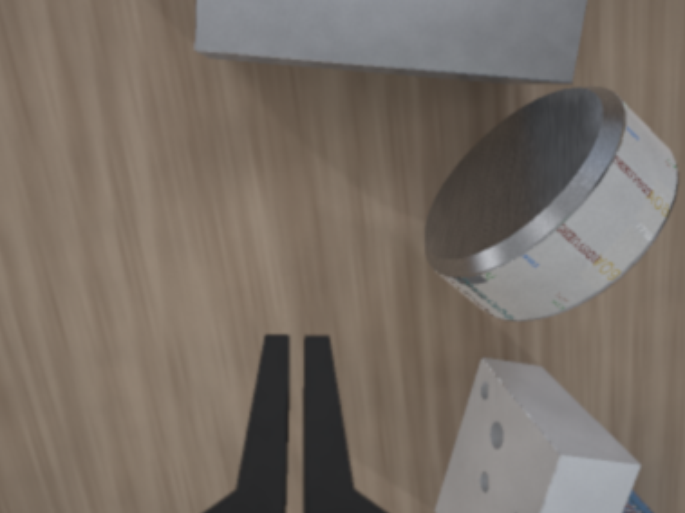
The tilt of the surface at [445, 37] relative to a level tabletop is 0°.
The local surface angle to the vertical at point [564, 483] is 90°.
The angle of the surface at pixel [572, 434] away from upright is 0°.
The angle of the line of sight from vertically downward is 20°.
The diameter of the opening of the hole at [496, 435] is 11mm.
